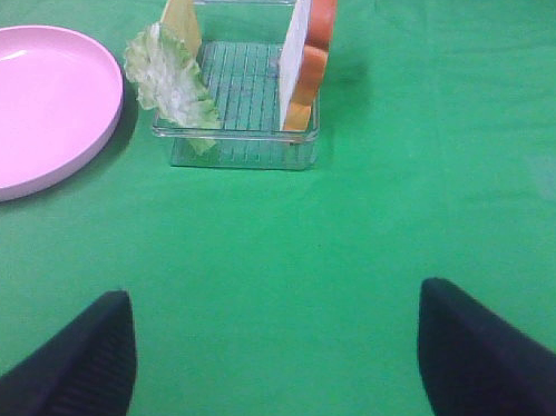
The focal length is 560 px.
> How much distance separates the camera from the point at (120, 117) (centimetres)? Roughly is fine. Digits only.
50
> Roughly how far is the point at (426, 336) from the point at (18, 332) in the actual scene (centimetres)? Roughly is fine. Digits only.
33
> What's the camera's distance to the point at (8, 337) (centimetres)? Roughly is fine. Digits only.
37
